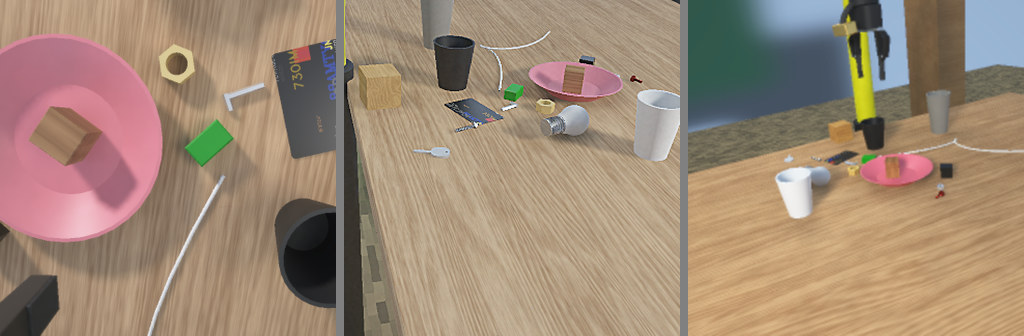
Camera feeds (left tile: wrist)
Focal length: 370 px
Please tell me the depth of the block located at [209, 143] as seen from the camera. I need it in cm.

Somewhere near 28.4 centimetres.

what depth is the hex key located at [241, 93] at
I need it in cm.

It's roughly 28.8 centimetres from the lens.

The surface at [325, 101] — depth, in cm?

Its depth is about 28.5 centimetres.

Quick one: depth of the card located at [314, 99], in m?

About 0.286 metres from the camera.

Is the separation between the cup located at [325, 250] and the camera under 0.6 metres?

yes

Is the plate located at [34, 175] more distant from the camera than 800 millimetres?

no

